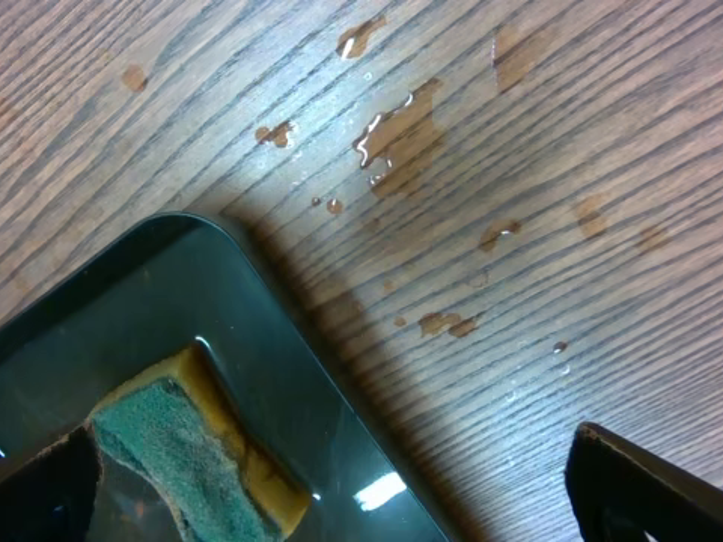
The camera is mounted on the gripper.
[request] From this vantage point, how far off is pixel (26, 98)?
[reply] 19 centimetres
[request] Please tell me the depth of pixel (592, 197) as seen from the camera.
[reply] 19 centimetres
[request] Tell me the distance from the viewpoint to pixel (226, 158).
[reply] 19 centimetres
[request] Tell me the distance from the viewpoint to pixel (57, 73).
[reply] 19 centimetres
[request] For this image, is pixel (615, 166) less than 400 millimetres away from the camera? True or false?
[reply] True
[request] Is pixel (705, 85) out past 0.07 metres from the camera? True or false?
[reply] True
